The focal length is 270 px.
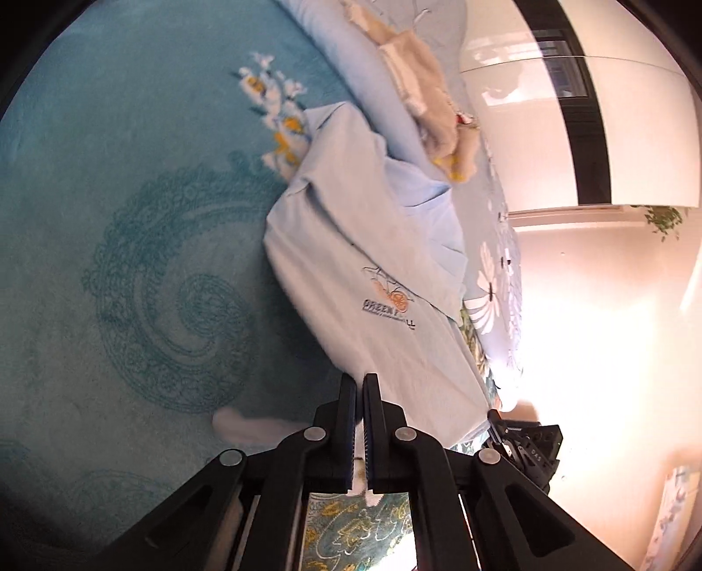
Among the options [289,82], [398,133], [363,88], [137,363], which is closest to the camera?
[137,363]

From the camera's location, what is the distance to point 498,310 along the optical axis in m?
0.708

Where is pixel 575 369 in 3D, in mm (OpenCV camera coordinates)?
(1913, 522, 1712)

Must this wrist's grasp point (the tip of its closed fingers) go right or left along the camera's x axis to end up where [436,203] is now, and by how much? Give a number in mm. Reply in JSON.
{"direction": "right", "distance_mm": 139}

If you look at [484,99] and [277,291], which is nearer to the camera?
[277,291]

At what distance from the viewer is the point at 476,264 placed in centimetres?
57.1

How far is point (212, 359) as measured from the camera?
181 millimetres

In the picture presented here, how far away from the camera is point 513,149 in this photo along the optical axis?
127.4cm

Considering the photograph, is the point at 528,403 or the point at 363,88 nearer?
the point at 363,88

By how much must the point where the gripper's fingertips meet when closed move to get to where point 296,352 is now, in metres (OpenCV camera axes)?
(-0.054, 0.006, 0.116)

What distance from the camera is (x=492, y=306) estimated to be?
2.151 feet

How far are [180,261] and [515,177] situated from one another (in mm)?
1940

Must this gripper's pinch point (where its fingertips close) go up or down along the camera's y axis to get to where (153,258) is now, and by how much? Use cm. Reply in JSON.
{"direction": "up", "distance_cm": 7.0}

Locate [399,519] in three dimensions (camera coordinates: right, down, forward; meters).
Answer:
(0.084, 0.397, 0.392)

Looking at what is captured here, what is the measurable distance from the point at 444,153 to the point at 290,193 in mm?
318

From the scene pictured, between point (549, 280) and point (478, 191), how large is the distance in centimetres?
235.1

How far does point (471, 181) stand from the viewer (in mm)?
611

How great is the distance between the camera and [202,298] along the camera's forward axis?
179 millimetres

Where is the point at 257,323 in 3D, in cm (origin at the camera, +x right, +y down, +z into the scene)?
(-8.3, 1.2, 21.7)

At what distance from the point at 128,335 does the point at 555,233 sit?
352.9cm

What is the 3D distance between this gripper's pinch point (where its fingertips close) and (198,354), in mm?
123

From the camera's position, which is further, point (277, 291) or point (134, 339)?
point (277, 291)

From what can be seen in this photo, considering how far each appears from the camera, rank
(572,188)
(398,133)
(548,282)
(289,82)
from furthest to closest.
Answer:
(548,282)
(572,188)
(398,133)
(289,82)

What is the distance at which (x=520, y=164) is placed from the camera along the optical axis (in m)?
1.333

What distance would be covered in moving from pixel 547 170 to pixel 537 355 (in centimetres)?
163.7

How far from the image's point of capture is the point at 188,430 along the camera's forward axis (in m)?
0.159

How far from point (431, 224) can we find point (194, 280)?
0.389 metres
